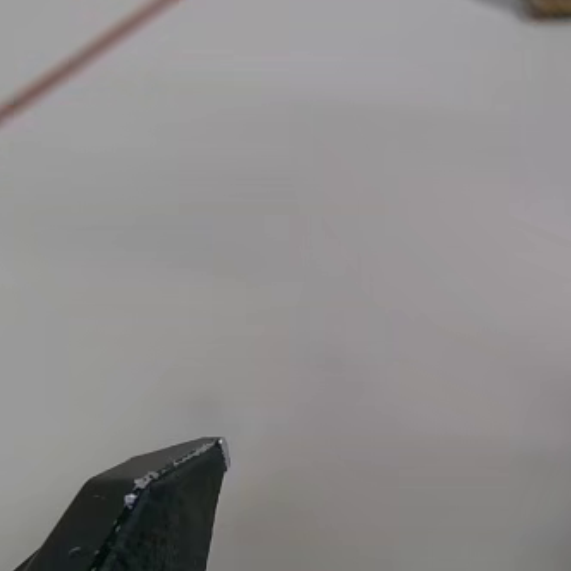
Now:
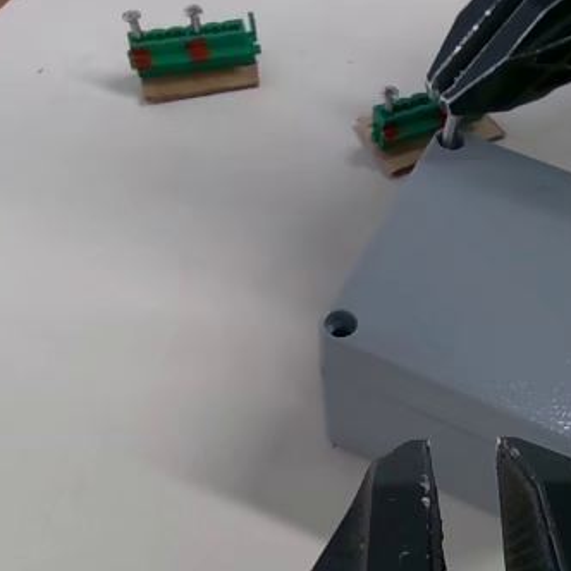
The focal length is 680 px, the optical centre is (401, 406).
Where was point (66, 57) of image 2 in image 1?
out of view
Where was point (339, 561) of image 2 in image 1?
on the gripper
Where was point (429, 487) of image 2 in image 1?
on the gripper
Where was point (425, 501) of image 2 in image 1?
on the gripper
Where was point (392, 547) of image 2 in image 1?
on the gripper
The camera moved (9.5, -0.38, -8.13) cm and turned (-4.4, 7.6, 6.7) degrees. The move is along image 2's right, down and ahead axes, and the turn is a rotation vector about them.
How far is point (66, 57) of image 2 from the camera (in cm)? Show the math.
Match in image 1: out of view, so can't triangulate
Depth ≈ 26.2 cm
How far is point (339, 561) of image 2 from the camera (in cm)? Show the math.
Match in image 1: it moves with the camera, so can't triangulate
Depth ≈ 7.1 cm
